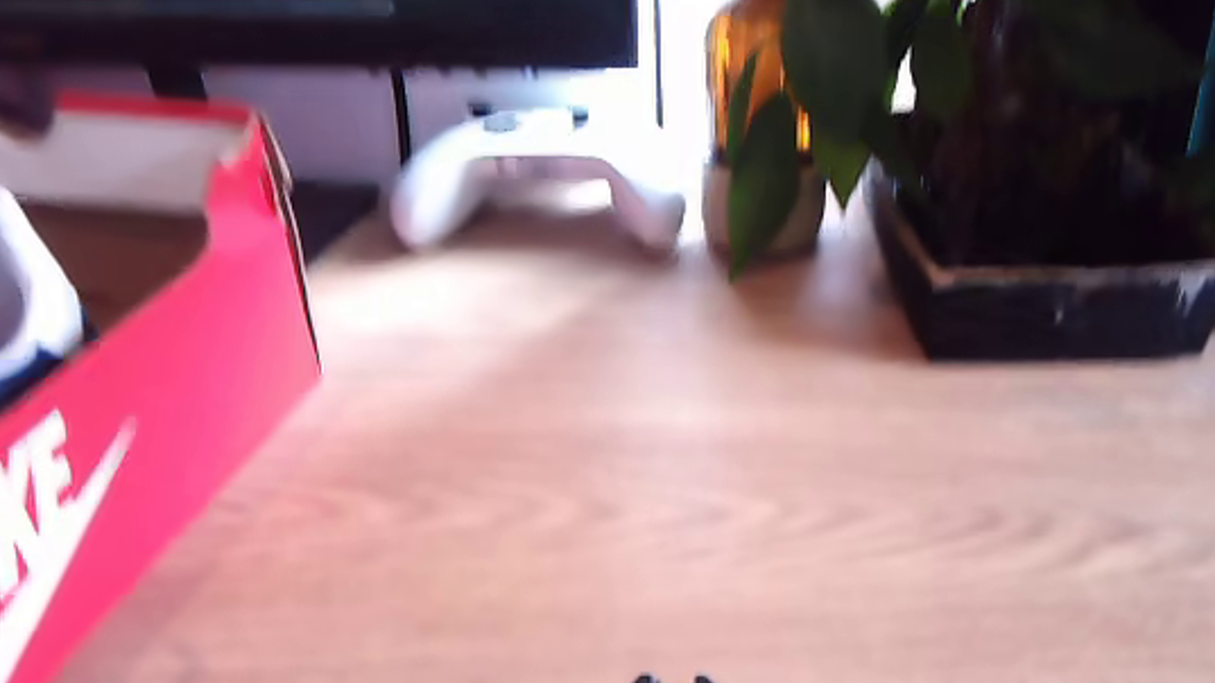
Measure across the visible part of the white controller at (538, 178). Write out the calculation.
True size ≈ 14.0 cm
Edge pixels: (399, 177), (666, 180)
Apparent size = √((666 − 399)² + (180 − 177)²) = 267 px
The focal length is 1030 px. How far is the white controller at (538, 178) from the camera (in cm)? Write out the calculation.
Depth = focal length × true size ÷ apparent size = 1030 × 14.0 ÷ 267 = 54.0 cm
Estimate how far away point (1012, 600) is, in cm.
31.4
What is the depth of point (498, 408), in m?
0.414
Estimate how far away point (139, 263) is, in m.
0.419
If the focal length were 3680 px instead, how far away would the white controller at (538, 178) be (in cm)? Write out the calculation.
Depth = focal length × true size ÷ apparent size = 3680 × 14.0 ÷ 267 = 193.0 cm
